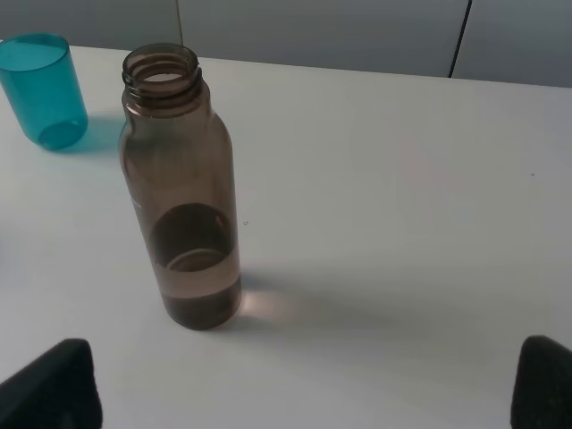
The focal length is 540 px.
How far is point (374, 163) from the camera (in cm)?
56.6
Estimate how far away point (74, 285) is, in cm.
45.0
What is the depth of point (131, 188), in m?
0.318
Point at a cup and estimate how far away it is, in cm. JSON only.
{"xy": [38, 79], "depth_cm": 50.6}
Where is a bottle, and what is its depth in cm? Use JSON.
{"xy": [175, 147], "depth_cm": 29.8}
